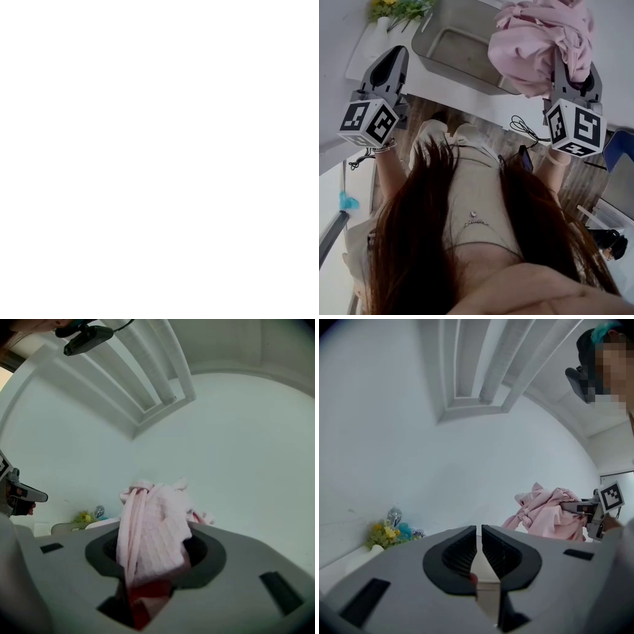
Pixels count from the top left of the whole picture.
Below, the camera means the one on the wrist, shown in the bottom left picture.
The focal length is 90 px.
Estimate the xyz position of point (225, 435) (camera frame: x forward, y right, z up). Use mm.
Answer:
(461, 410, 249)

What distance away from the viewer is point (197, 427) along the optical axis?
0.555 metres

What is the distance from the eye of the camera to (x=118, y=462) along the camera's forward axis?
0.766 m

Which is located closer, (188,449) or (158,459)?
(188,449)

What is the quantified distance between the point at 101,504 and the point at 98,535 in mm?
781

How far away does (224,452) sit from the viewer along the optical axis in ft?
1.480

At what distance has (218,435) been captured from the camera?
48.2 cm

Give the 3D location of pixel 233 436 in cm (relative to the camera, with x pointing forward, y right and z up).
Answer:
(43.8, 44.6, 23.3)

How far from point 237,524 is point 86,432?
1038 mm

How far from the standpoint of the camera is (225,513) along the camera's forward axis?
396 mm

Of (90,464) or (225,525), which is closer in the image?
(225,525)

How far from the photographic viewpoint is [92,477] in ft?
1.990

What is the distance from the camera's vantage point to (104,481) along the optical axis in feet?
2.266

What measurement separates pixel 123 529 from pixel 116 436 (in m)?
0.788

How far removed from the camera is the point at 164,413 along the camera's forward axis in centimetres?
71.3

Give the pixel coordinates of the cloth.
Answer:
(151, 534)

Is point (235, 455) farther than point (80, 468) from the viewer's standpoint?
No

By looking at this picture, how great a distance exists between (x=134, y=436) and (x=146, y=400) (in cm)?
38.9
